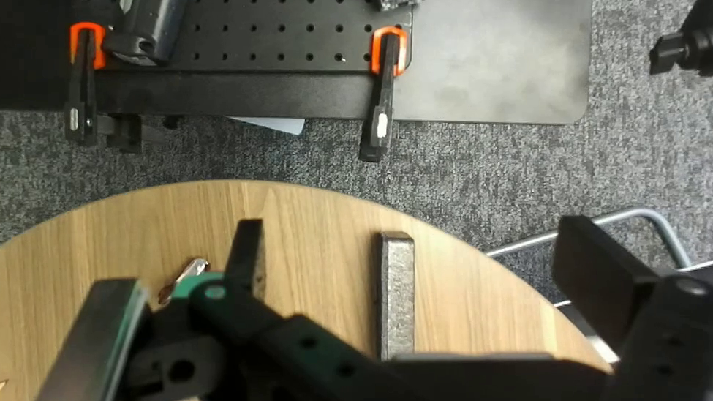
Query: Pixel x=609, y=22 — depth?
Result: about 120.7 cm
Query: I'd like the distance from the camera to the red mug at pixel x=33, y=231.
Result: no red mug in view
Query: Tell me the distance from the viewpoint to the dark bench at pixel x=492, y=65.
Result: about 48.4 cm
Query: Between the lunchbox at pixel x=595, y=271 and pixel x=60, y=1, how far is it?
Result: no lunchbox in view
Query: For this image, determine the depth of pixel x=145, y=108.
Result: about 48.1 cm
